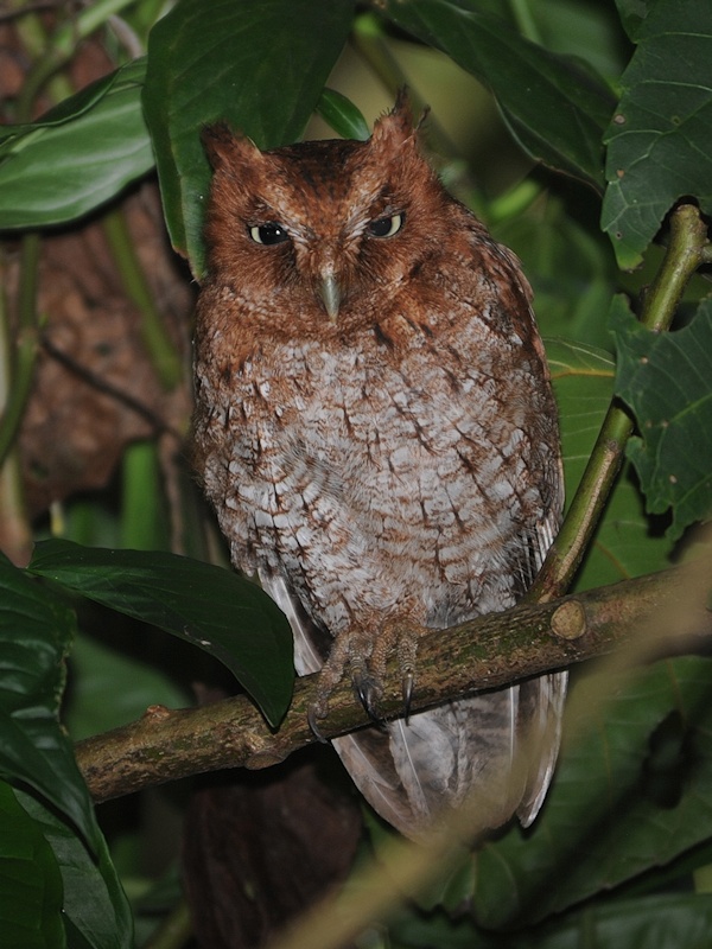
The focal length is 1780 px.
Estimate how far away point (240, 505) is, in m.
0.589
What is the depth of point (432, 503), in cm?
57.3
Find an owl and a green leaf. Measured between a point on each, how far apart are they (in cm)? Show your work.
Owl: at (383, 446), depth ≈ 56.4 cm
Green leaf: at (186, 609), depth ≈ 45.2 cm
Gap across the image ≈ 6.7 cm
Depth gap = 56.4 - 45.2 = 11.2 cm
Distance = sqrt(gap across the image^2 + depth gap^2) = sqrt(6.7^2 + 11.2^2) = 13.1 cm
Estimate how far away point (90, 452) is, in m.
0.696
